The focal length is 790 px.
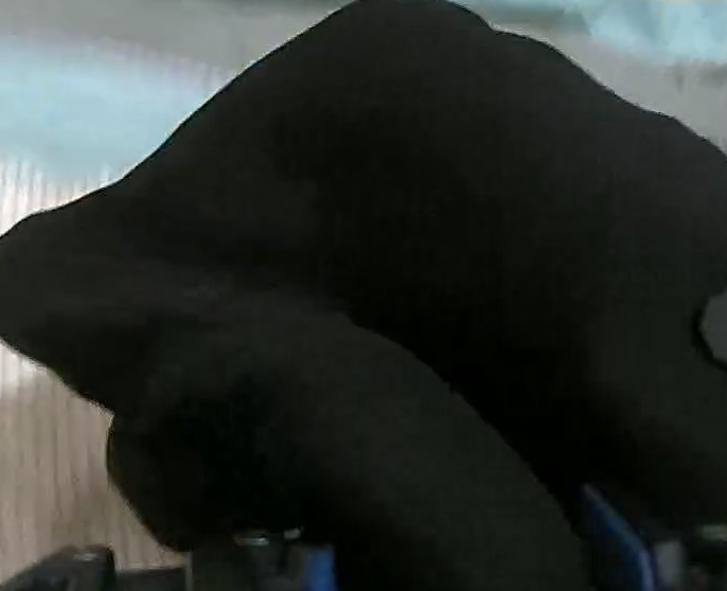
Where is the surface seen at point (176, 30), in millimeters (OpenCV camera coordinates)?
(-120, -163, 464)

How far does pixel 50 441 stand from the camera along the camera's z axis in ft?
0.913

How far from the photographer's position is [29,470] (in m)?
0.267

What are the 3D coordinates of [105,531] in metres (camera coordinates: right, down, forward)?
(-0.094, 0.082, 0.265)

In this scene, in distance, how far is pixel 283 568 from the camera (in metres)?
0.103

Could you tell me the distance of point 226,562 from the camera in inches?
3.77

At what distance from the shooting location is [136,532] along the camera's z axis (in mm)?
268

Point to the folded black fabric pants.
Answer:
(427, 262)

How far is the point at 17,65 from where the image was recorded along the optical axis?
0.396m

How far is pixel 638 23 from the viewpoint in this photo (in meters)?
0.723

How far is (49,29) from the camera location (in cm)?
42.1
